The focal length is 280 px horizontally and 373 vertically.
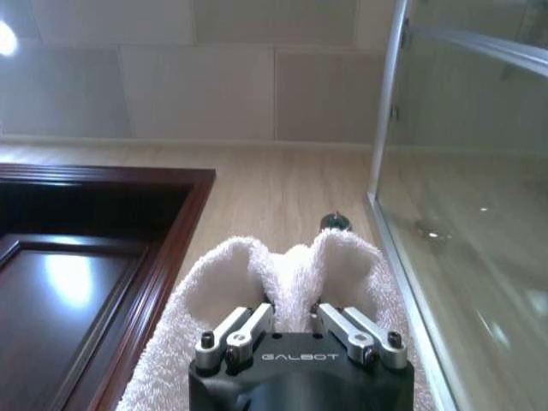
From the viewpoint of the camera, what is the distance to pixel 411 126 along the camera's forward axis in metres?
0.66

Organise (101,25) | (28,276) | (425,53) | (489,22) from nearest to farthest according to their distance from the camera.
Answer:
(489,22) < (425,53) < (28,276) < (101,25)

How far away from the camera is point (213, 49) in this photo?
3.288 feet

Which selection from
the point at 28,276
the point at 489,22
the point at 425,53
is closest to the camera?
the point at 489,22

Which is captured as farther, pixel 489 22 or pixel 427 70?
pixel 427 70

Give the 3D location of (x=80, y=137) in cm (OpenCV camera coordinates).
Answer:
(-83.4, -22.6, 116.1)

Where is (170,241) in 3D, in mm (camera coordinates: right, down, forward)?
(-281, 65, 727)

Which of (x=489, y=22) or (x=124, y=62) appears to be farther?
(x=124, y=62)

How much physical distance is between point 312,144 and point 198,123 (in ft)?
1.51

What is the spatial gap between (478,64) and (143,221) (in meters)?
0.94

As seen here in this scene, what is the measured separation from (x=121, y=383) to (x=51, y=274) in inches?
21.16

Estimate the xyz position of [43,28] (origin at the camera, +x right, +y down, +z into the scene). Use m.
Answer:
(-0.858, -0.493, 1.009)

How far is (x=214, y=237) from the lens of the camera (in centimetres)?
74.7

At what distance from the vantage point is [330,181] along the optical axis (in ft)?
3.08

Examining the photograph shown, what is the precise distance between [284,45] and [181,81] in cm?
40.4

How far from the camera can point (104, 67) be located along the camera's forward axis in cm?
104.7

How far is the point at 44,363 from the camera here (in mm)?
622

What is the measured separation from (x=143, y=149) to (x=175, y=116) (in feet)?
0.54

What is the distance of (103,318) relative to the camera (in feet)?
2.30

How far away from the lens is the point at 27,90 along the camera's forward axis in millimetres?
1100

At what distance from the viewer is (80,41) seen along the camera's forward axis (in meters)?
1.02

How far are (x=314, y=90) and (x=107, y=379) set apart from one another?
899mm

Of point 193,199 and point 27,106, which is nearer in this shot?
point 193,199
